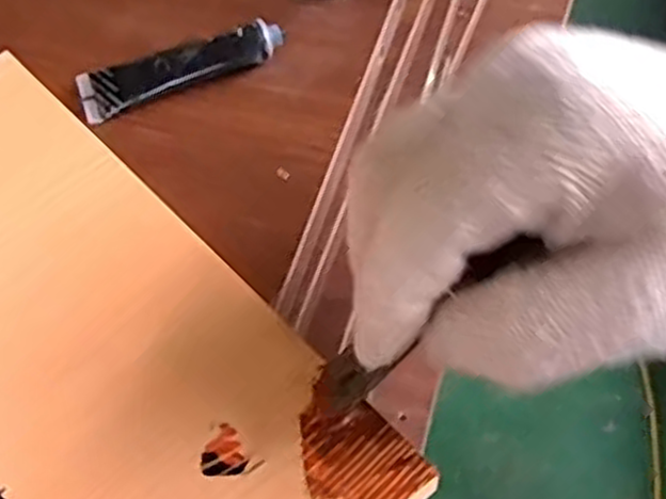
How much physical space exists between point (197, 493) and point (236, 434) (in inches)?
0.87

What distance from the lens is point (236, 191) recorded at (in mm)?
340

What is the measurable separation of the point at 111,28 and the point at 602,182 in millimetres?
275

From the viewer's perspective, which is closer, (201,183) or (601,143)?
(601,143)

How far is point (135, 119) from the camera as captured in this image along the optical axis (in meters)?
0.36

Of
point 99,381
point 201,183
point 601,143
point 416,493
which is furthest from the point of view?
point 201,183

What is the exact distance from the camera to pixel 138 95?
360 mm

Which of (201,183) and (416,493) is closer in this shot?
(416,493)

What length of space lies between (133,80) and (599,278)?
236 mm

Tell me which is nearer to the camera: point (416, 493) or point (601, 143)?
point (601, 143)

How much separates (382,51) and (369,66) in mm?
15

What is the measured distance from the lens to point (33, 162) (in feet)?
1.08

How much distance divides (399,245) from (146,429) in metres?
0.11

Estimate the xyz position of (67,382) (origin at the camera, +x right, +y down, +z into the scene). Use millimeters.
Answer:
(-91, 46, 274)

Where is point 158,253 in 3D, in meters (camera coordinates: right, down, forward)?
(-0.065, 0.002, 0.301)

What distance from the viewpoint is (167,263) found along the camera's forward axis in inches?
11.74

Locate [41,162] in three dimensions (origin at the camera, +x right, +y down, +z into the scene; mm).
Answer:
(-118, -34, 330)

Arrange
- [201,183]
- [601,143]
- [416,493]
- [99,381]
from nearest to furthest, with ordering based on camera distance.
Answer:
[601,143] → [416,493] → [99,381] → [201,183]

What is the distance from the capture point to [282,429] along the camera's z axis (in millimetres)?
259

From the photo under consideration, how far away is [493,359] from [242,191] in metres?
0.16

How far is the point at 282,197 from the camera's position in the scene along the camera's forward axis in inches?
13.24

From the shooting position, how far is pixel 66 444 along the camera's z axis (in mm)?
260

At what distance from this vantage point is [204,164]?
34.9cm
